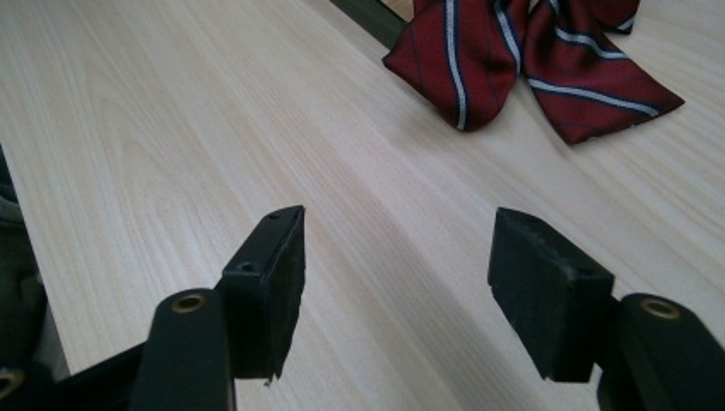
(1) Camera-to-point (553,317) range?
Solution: The range from the camera to point (553,317) is 2.9 inches.
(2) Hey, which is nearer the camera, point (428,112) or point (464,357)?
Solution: Depth-wise, of point (428,112) and point (464,357), the nearer is point (464,357).
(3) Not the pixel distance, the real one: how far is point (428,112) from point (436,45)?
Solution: The direct distance between point (428,112) and point (436,45) works out to 1.4 inches.
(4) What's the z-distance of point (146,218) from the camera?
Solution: Point (146,218) has a depth from the camera of 7.9 inches.
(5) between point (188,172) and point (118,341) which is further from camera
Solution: Seen from the camera, of point (188,172) and point (118,341) the further one is point (188,172).
